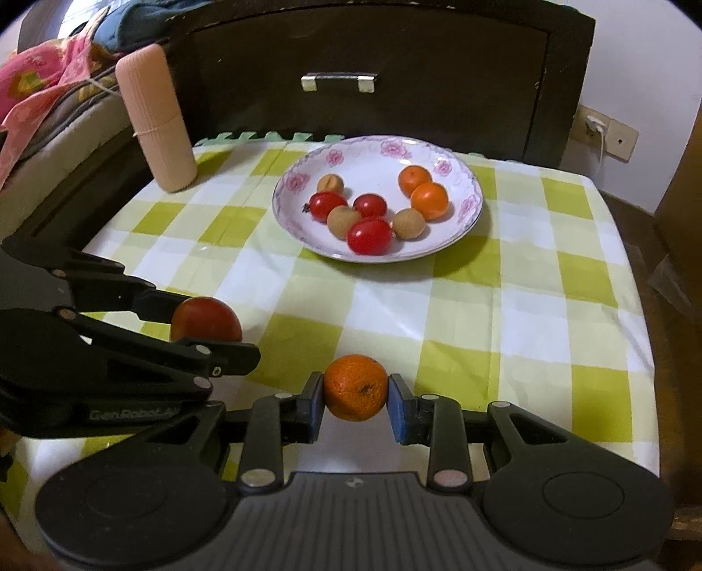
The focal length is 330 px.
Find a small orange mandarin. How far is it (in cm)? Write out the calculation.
Pixel: (356, 388)
Edges: (354, 421), (356, 354)
Size in the image = sqrt((356 - 354)^2 + (421 - 354)^2) = 67 px
Physical size: about 2.9 cm
Distance = focal length * physical size / size in the image = 330 * 2.9 / 67 = 14.3 cm
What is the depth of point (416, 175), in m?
0.280
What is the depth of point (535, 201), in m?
0.292
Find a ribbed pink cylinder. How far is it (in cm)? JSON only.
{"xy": [158, 119], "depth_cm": 26.9}
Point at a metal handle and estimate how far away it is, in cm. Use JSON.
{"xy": [366, 84], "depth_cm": 30.9}
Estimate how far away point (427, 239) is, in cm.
26.1
